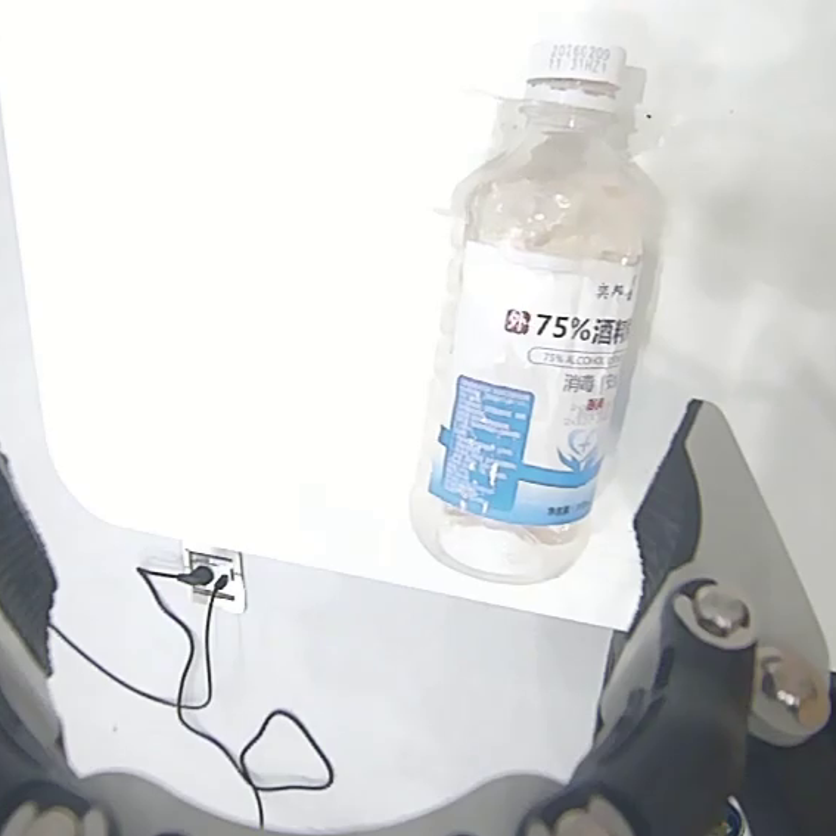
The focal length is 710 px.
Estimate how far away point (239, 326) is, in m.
0.333
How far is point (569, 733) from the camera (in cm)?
97.0
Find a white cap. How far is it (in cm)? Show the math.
Position in the image: (562, 65)
Opposite edges: (529, 62), (623, 67)
Apparent size = √((623 − 529)² + (67 − 62)²) = 94 px
True size ≈ 2.8 cm
Depth = focal length × true size ÷ apparent size = 710 × 2.8 ÷ 94 = 21.1 cm
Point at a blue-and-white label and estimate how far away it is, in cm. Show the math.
Position in the image: (543, 331)
Opposite edges: (512, 522), (552, 258)
Apparent size = √((552 − 512)² + (522 − 258)²) = 267 px
True size ≈ 8.7 cm
Depth = focal length × true size ÷ apparent size = 710 × 8.7 ÷ 267 = 23.1 cm
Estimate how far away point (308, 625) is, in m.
1.098
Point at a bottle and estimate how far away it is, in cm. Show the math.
Position in the image: (556, 217)
Opposite edges: (500, 579), (579, 43)
Apparent size = √((579 − 500)² + (579 − 43)²) = 542 px
True size ≈ 17.7 cm
Depth = focal length × true size ÷ apparent size = 710 × 17.7 ÷ 542 = 23.2 cm
